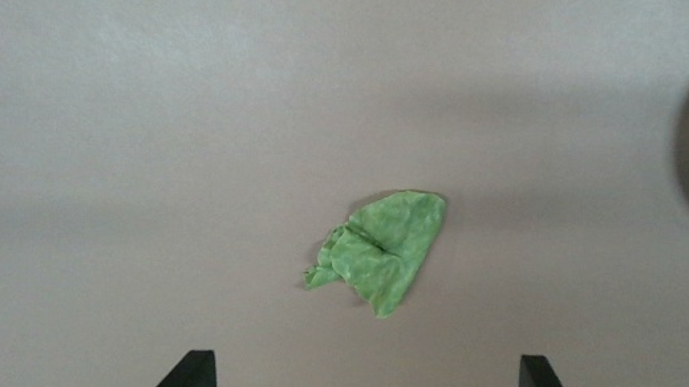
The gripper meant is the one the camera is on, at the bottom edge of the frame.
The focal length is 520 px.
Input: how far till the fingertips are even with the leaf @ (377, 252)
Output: Around 29 centimetres
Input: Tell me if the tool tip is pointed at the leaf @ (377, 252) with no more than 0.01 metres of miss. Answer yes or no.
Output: No
